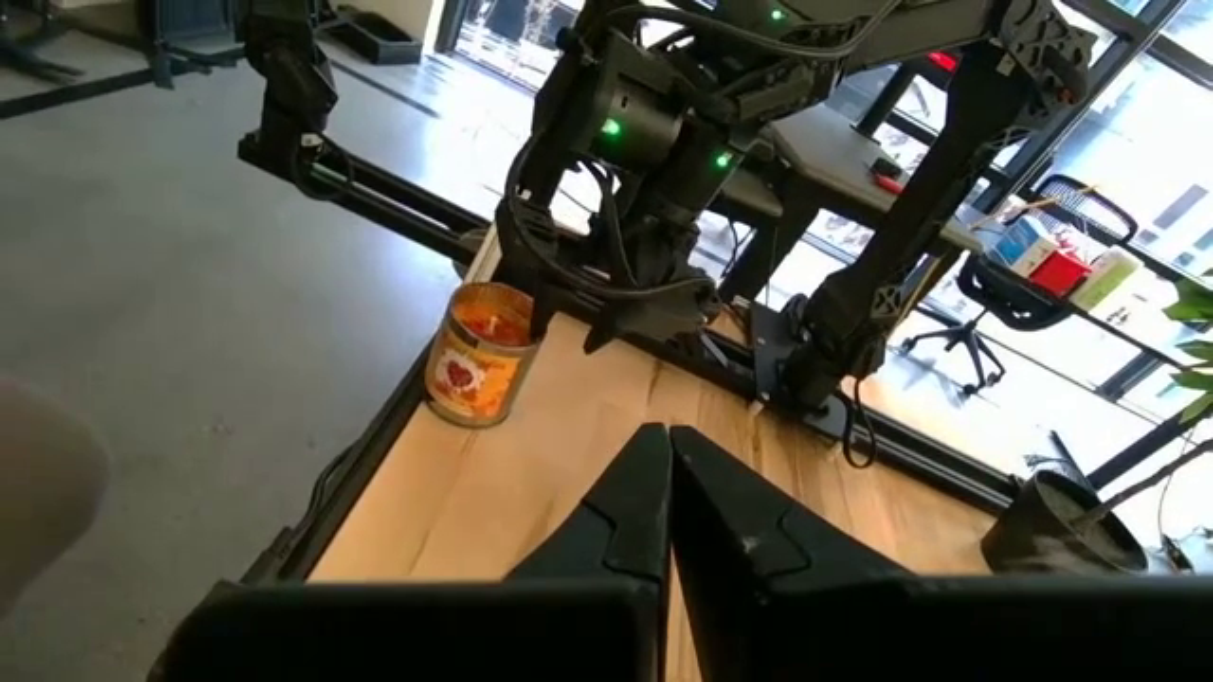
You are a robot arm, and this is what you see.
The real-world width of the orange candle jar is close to 69 mm.
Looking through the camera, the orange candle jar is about 440 mm away.
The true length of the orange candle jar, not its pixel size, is 114 mm.
